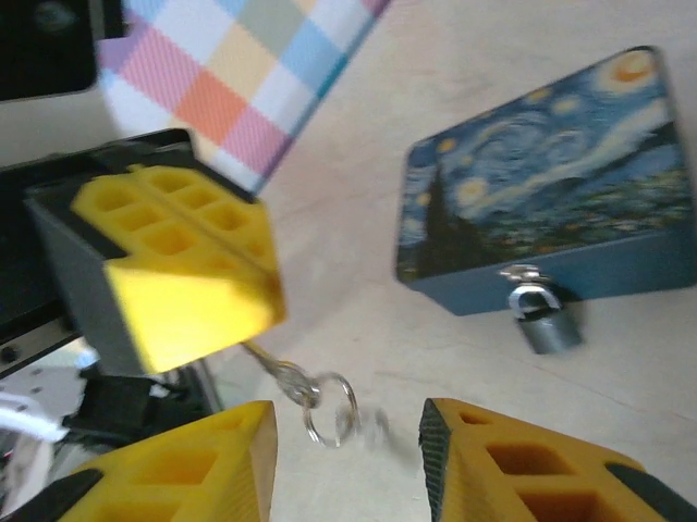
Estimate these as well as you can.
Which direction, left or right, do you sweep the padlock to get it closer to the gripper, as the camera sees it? left
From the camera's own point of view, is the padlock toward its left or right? right
